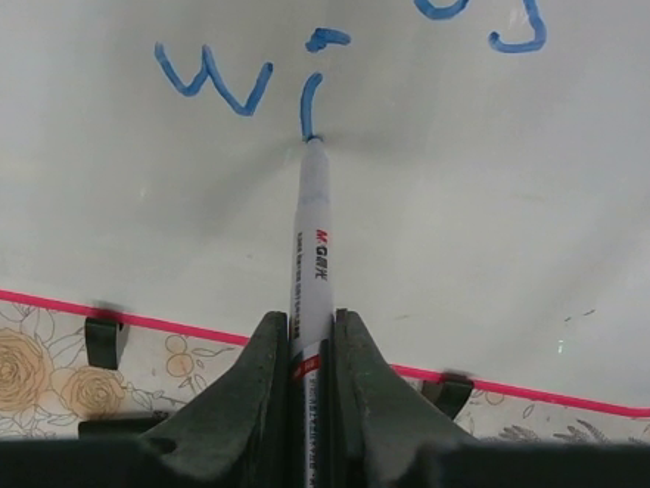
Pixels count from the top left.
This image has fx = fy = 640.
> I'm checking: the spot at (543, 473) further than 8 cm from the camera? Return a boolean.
False
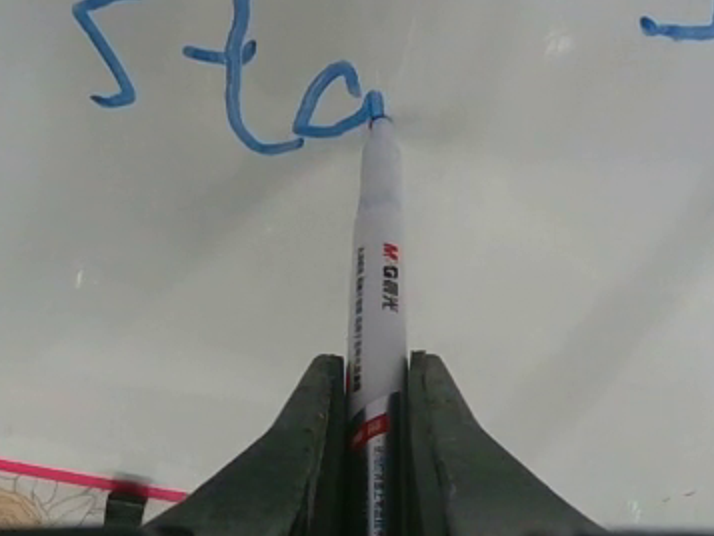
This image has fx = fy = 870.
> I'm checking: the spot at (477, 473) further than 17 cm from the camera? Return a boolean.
False
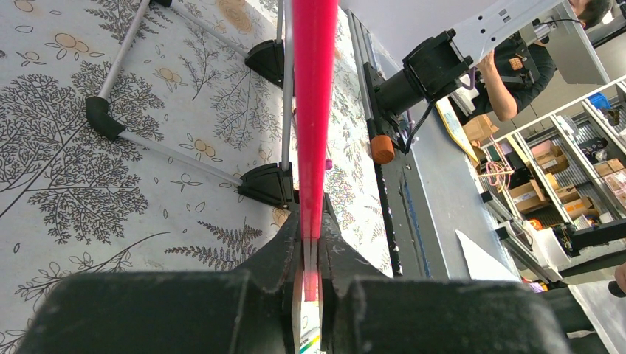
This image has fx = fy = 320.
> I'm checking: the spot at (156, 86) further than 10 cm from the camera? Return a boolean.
True
